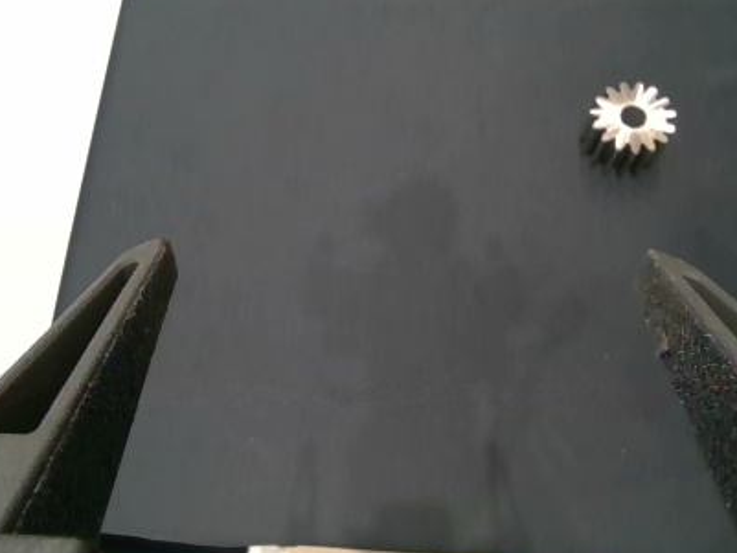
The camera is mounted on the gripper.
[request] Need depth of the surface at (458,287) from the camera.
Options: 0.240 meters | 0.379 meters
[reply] 0.379 meters
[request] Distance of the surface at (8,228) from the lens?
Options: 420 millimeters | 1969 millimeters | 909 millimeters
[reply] 420 millimeters
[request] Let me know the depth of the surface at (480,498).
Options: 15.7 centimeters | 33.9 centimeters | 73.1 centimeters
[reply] 33.9 centimeters
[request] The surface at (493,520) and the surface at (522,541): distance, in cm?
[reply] 1.9 centimeters
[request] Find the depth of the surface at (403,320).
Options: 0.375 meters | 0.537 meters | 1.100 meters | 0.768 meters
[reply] 0.375 meters
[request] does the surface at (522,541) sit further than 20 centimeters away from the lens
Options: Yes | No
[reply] Yes
